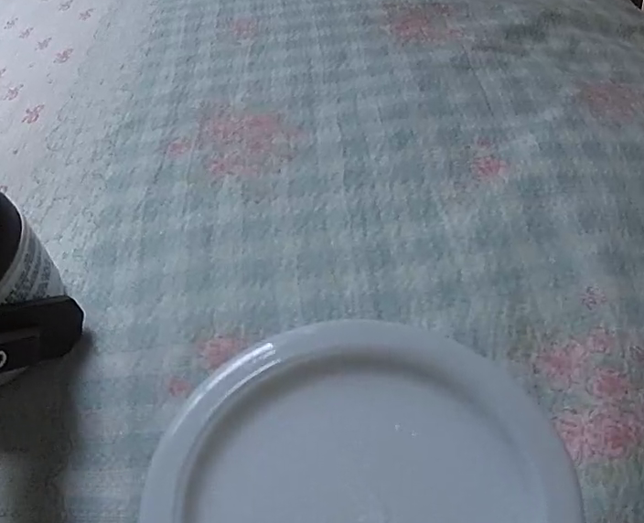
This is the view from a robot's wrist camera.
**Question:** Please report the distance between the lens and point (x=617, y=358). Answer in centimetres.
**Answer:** 14.0cm.

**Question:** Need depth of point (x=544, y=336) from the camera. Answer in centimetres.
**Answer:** 14.8cm.

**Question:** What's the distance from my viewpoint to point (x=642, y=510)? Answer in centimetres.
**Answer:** 11.1cm.

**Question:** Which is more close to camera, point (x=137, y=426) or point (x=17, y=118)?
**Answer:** Point (x=137, y=426).

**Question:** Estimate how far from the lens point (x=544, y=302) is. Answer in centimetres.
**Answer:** 15.5cm.

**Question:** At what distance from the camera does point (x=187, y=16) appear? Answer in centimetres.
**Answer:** 30.1cm.

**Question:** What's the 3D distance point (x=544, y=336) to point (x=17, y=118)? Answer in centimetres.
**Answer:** 26.0cm.

